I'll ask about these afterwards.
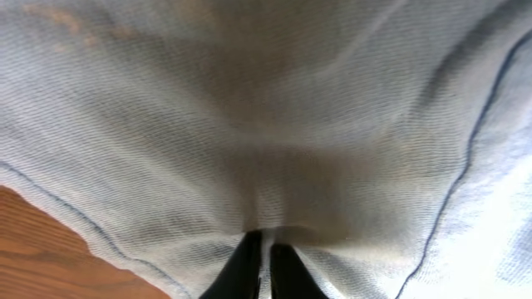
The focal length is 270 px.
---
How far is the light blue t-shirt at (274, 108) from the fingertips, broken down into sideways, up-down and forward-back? right by 0.3 centimeters, up by 5.1 centimeters and back by 0.3 centimeters
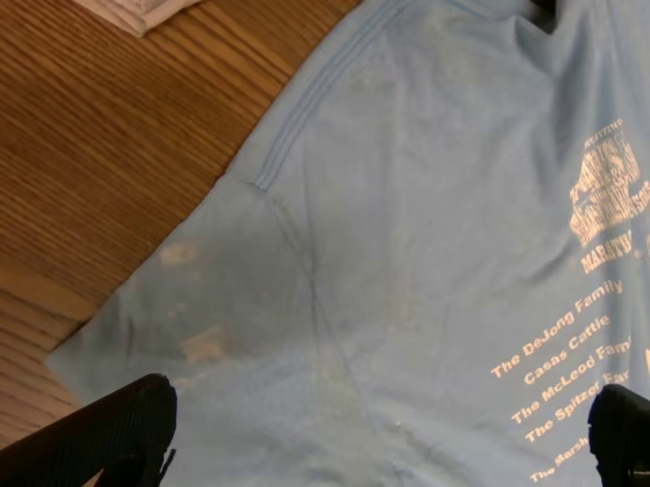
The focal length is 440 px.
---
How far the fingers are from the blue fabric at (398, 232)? 17.3 centimeters
